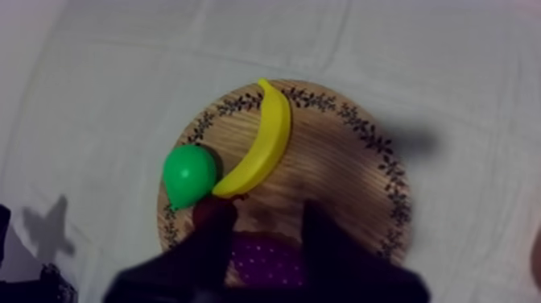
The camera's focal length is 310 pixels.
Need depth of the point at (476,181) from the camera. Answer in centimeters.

29.6

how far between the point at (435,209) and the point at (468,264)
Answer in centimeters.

7.5

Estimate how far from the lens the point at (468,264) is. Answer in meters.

0.282

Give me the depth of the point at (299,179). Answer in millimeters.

351

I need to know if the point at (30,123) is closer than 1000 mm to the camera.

yes

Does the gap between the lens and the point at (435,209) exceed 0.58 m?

no

